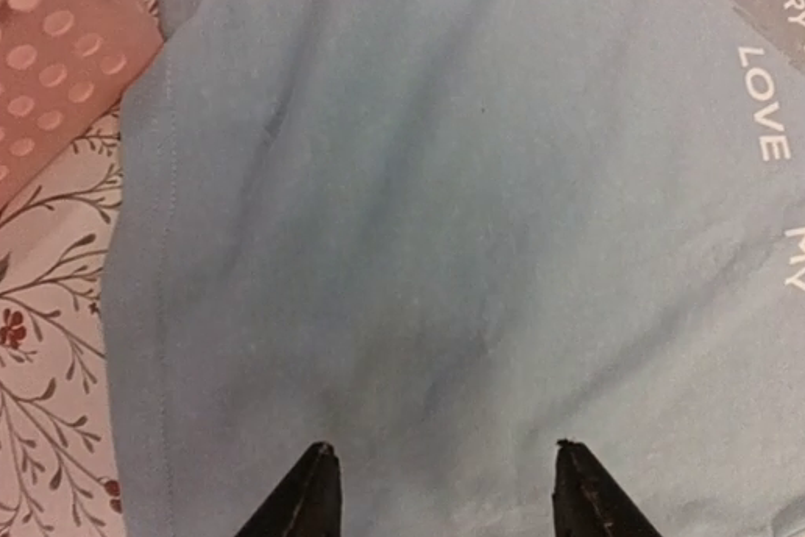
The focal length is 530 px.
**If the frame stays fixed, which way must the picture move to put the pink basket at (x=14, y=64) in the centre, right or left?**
Right

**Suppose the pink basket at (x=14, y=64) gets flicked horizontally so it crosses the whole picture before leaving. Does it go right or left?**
Right

